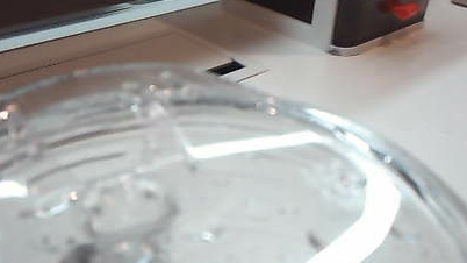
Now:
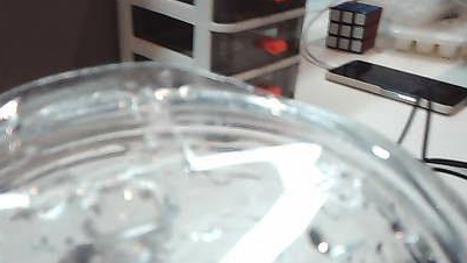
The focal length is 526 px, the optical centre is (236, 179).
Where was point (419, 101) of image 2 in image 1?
out of view
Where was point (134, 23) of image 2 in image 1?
out of view
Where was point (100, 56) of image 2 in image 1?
out of view
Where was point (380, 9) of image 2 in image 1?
out of view
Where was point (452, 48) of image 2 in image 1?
out of view
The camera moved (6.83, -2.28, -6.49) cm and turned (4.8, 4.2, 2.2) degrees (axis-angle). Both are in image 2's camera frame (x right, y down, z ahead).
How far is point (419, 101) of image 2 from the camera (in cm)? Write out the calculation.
Match in image 1: out of view, so can't triangulate
Depth: about 59.9 cm
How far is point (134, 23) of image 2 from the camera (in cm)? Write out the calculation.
Match in image 1: out of view, so can't triangulate
Depth: about 55.0 cm
